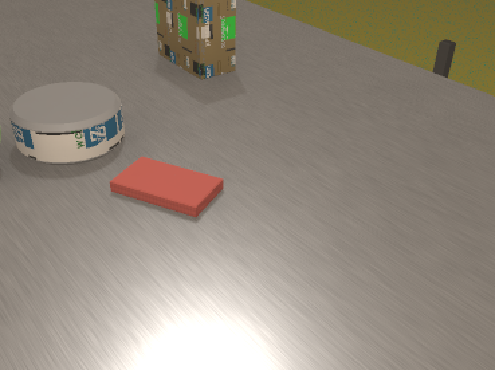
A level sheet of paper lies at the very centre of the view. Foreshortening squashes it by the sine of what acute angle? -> 33 deg
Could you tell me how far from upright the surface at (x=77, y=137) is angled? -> 1 deg
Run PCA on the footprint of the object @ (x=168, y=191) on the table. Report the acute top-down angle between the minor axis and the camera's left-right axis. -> 65 deg
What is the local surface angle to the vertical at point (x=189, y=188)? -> 90 deg
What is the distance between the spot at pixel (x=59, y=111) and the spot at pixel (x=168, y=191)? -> 4.5 inches
